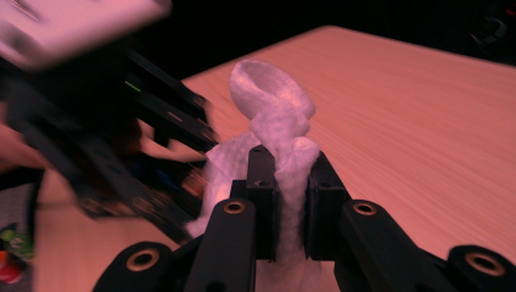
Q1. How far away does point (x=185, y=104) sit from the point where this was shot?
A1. about 16.5 cm

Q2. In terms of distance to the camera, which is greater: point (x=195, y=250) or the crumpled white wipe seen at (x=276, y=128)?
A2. the crumpled white wipe seen at (x=276, y=128)

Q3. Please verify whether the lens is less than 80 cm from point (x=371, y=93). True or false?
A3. true

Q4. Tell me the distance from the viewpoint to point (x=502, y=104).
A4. about 30.9 cm

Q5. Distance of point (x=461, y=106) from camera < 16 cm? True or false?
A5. false

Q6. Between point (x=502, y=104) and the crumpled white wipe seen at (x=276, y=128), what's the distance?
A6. about 35.6 cm

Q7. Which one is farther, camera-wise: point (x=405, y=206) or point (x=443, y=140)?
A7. point (x=443, y=140)

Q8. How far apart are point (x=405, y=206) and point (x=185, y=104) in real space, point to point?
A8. about 19.8 cm

